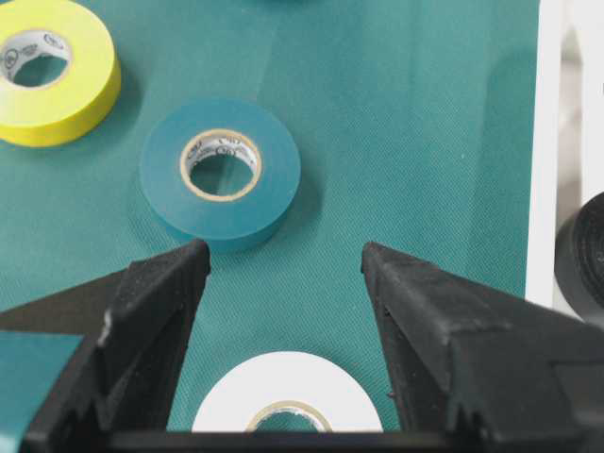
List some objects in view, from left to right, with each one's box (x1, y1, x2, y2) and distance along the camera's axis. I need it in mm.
- yellow tape roll: [0, 0, 121, 146]; 278 mm
- blue tape roll: [140, 99, 300, 252]; 280 mm
- white tape roll: [193, 352, 382, 432]; 241 mm
- black tape roll: [555, 193, 604, 327]; 272 mm

